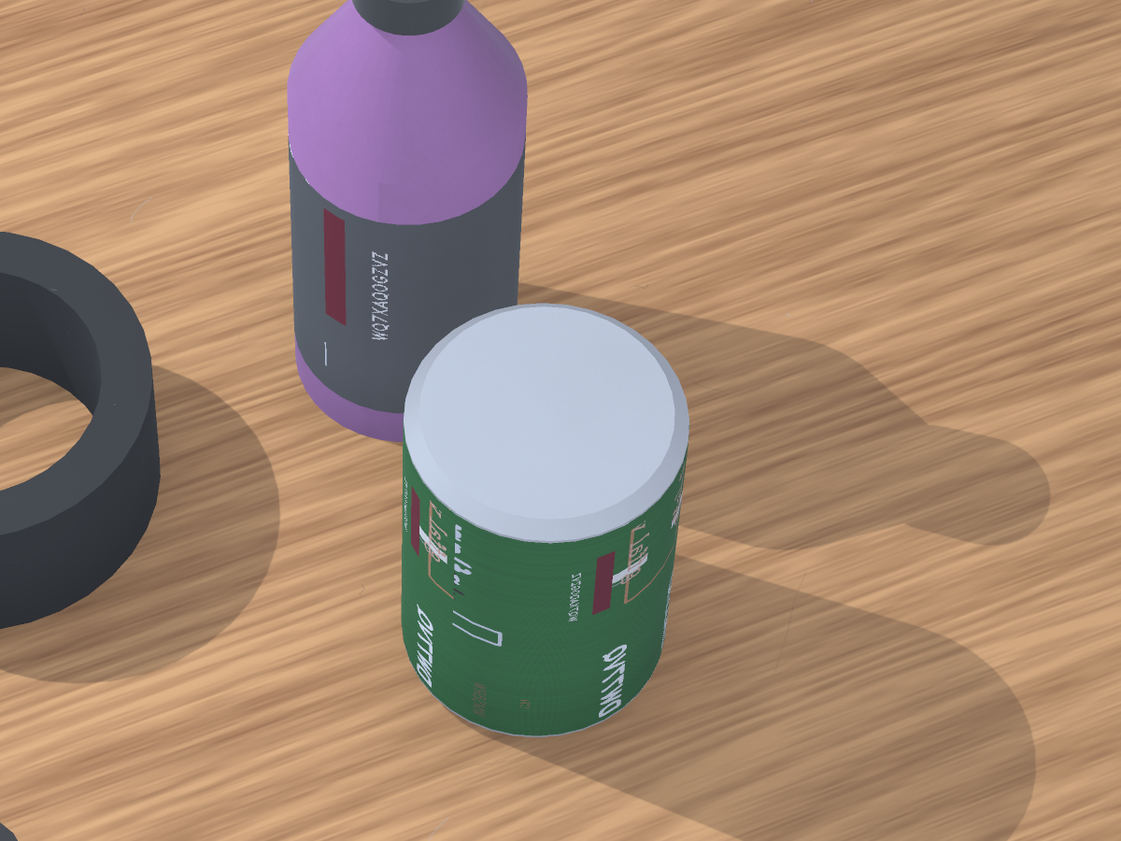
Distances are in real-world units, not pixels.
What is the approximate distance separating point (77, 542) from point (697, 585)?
0.577 ft

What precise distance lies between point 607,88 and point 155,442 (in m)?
0.199

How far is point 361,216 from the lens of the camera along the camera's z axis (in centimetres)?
103.1

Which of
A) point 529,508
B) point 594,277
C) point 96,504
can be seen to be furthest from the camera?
point 594,277

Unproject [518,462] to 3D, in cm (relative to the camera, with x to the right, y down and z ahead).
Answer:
(-1.1, 1.1, 98.5)

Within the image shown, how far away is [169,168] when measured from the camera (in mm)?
1170

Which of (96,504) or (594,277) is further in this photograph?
(594,277)

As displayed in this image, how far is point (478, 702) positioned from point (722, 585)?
87mm

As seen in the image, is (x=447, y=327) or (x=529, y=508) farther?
(x=447, y=327)

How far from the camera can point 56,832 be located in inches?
41.09

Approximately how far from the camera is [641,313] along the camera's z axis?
1.147 meters

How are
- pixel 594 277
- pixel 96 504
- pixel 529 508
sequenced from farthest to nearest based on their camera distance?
pixel 594 277 → pixel 96 504 → pixel 529 508

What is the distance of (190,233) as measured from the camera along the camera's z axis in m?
1.157

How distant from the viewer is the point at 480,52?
1.013 meters

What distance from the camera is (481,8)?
121.0 cm

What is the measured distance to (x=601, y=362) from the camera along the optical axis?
1.003m

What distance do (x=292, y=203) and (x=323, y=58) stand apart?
0.193 ft

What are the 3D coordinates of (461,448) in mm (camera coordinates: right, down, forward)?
(-25, 7, 986)

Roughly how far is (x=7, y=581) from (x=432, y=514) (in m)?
0.138

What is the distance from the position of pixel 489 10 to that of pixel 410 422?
25.3cm

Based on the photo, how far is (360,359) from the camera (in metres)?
1.087

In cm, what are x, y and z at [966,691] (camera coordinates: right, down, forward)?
(11.4, 7.6, 107.9)
